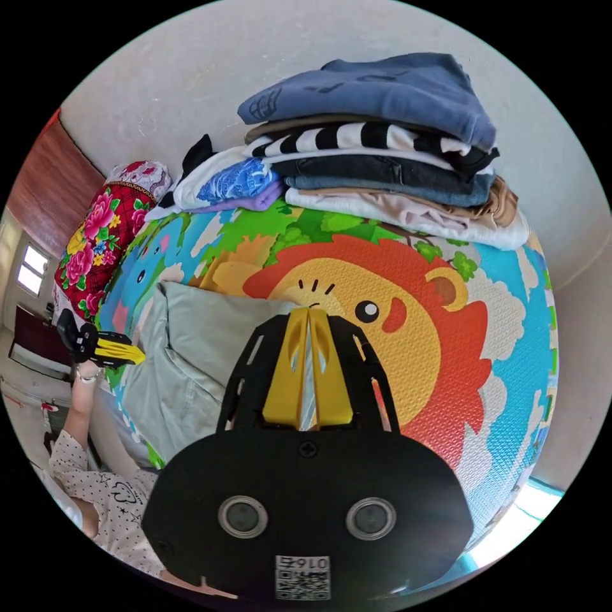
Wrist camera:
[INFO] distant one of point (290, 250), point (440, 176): Point (290, 250)
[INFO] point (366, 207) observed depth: 28 centimetres
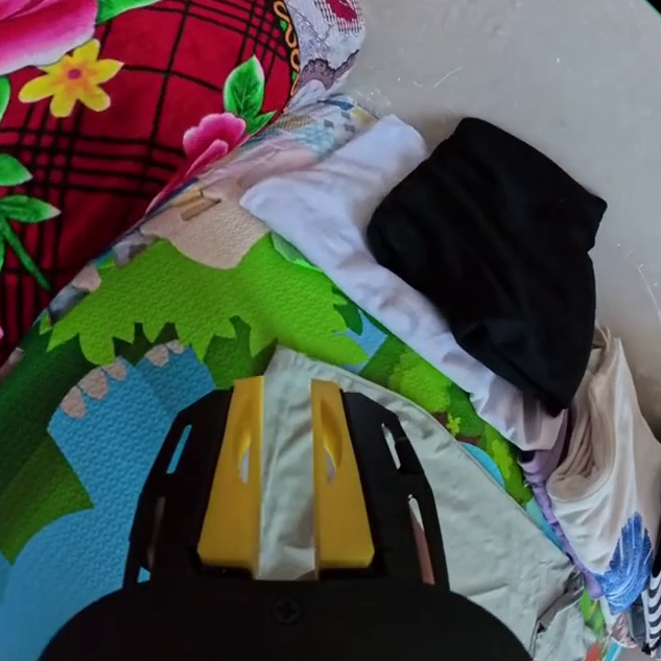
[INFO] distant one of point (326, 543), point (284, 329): Point (284, 329)
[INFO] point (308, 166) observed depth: 41 centimetres
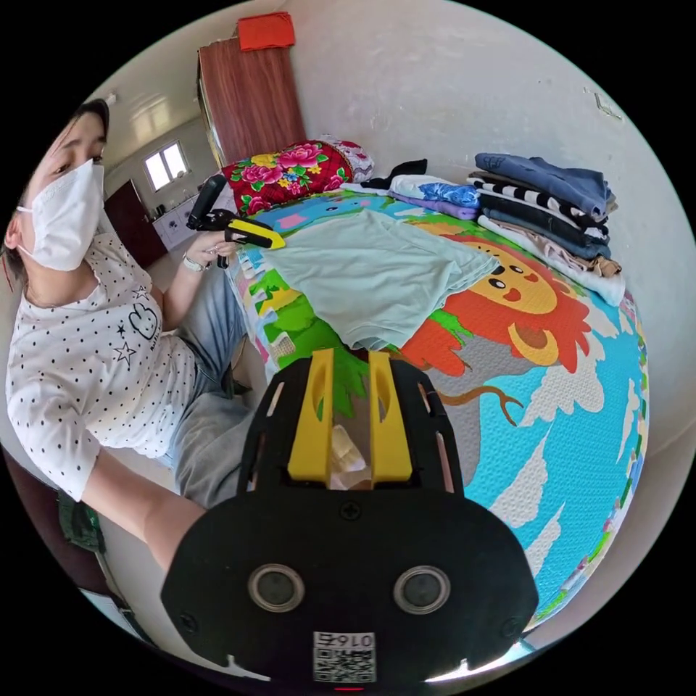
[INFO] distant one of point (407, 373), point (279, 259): Point (279, 259)
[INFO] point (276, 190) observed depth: 84 centimetres
